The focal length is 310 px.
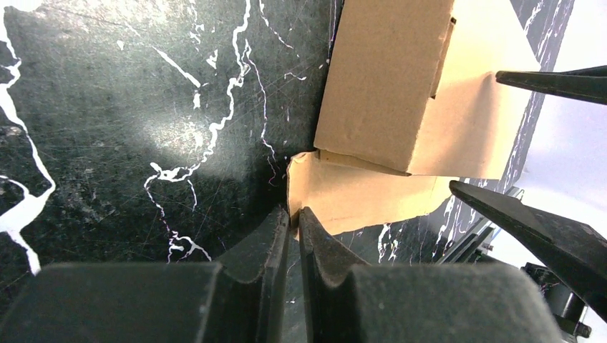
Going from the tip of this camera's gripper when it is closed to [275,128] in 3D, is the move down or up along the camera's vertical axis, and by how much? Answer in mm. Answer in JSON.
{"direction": "up", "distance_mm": 38}

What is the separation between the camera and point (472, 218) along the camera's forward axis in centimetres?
43.9

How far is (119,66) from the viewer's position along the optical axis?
0.09 metres

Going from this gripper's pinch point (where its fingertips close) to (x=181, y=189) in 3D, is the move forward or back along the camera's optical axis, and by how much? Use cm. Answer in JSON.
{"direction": "back", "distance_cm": 3.4}

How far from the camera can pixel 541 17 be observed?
388mm

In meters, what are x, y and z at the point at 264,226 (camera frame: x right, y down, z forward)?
(-0.012, 0.019, 0.112)

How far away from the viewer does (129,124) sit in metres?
0.10

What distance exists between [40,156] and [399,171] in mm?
119

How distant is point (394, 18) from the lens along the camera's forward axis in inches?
4.86

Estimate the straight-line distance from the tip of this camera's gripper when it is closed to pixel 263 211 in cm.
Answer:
1.4

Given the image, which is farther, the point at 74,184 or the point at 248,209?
the point at 248,209

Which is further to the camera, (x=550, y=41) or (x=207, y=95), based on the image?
(x=550, y=41)

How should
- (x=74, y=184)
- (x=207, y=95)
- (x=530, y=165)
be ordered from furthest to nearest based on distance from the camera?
(x=530, y=165), (x=207, y=95), (x=74, y=184)

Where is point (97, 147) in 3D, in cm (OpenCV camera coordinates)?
(-6.0, -0.8, 9.2)

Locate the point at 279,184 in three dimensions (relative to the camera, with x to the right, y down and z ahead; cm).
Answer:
(-0.9, 0.5, 15.0)

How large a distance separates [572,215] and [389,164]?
2.338 feet

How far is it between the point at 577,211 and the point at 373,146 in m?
0.71

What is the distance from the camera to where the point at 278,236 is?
10.3 cm

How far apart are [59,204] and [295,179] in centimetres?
9.2

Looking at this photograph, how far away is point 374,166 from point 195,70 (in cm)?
8.0

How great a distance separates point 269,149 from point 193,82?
0.148 feet

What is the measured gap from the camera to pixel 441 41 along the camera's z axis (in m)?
0.11

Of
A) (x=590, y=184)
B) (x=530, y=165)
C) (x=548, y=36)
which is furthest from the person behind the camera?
(x=530, y=165)

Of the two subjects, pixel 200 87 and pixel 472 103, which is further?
pixel 472 103

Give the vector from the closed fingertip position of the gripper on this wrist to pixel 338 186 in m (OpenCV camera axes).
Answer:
(0.026, -0.010, 0.033)

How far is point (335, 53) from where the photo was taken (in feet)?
0.47

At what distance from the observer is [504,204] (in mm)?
164
